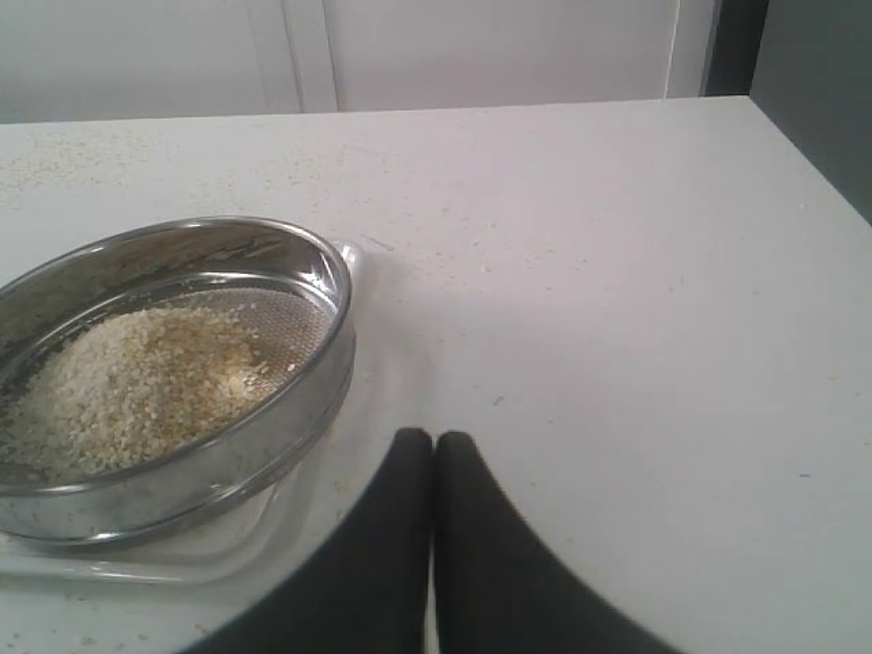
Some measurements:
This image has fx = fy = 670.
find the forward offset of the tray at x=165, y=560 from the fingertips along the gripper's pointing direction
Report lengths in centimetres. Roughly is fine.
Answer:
14 centimetres.
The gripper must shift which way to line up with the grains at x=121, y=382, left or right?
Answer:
I'd say left.
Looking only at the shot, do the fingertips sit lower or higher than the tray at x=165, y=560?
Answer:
The fingertips are higher in the shot.
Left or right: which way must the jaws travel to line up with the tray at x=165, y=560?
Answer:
Easy: left.
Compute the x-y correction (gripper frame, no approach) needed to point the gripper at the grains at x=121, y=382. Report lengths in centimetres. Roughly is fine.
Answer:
Move the gripper 17 centimetres to the left and 10 centimetres down.
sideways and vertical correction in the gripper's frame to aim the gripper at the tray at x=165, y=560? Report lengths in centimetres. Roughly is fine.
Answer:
Aligning the claw with the tray at x=165, y=560 in the gripper's own frame takes 12 centimetres to the left and 14 centimetres down.
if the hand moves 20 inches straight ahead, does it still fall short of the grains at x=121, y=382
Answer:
no
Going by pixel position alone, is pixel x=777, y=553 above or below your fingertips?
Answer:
Pixel x=777, y=553 appears below the fingertips in the frame.
